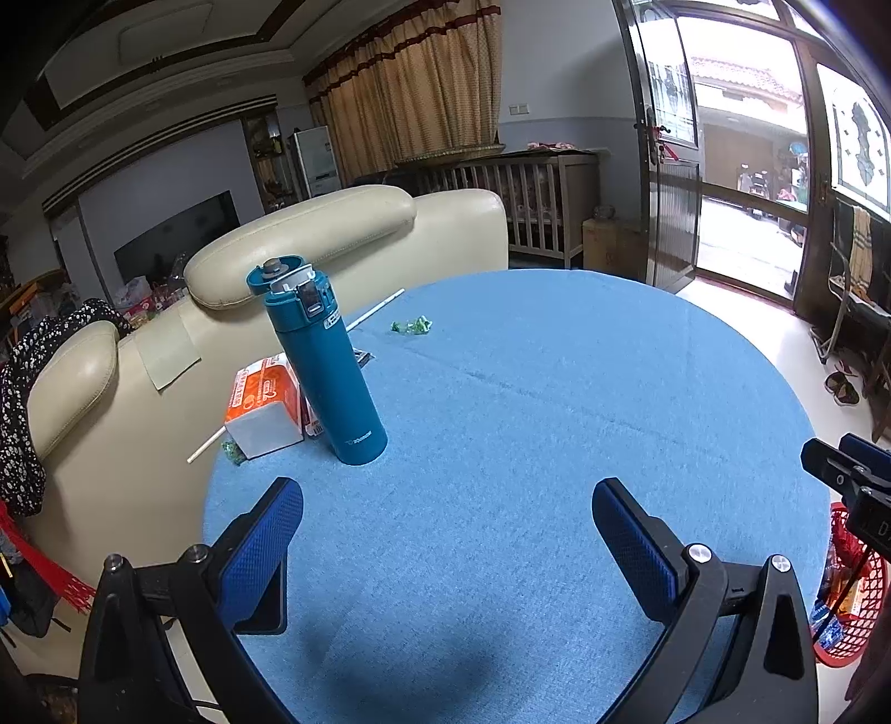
If I want a cropped picture showing the long white stick @ (374, 310) without the small green wrapper @ (233, 452), should I cut from the right or left side? -> left
Would the small green wrapper @ (233, 452) need a longer hook than the long white stick @ (374, 310) to pull it in to the camera? -> no
If this were one lens of a stereo pair, which would show the smaller disparity between left and right images: the small green wrapper @ (233, 452) or the long white stick @ (374, 310)? -> the long white stick
To slide the white straw @ (207, 445) toward the centre of the photo, which side of it should you push on, left or right? -> left
A vertical partition drawn in the image halfway between the long white stick @ (374, 310) and the white straw @ (207, 445) splits the picture in two. Which part holds the white straw @ (207, 445): right or left? -> left
Counting pixel rows from the top of the image, which of the white straw @ (207, 445) or the long white stick @ (374, 310) has the higher row index? -> the white straw
